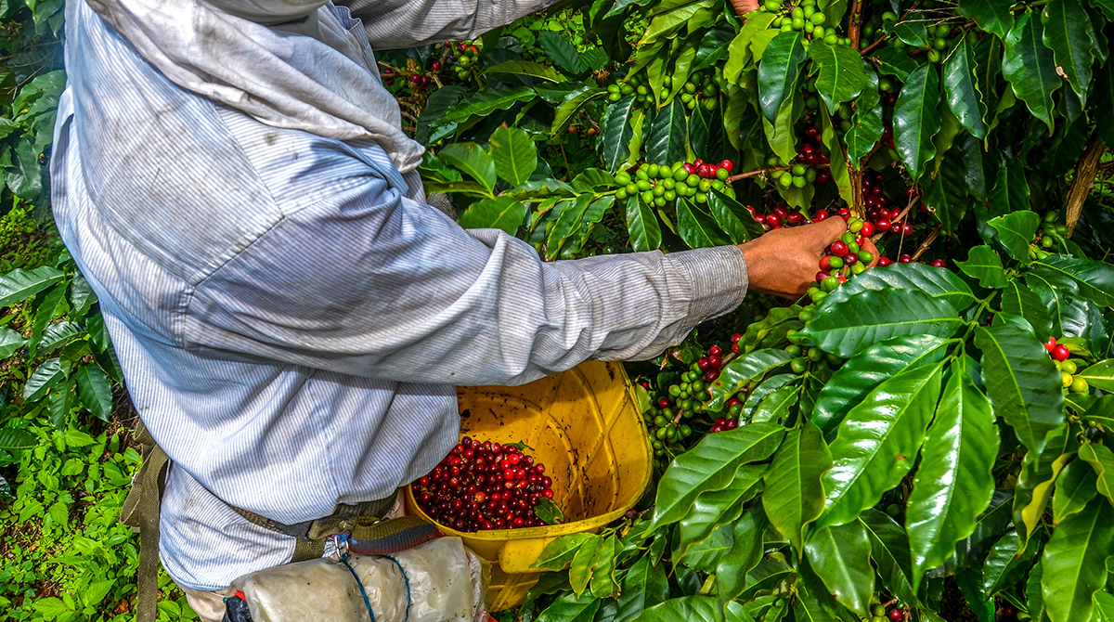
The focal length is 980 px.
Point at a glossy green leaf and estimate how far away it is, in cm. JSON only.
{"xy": [952, 472], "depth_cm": 74.3}
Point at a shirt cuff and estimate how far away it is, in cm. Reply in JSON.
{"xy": [712, 279], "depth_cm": 105.8}
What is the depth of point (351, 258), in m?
0.89
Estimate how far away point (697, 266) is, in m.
1.05
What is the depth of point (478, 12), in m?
1.28
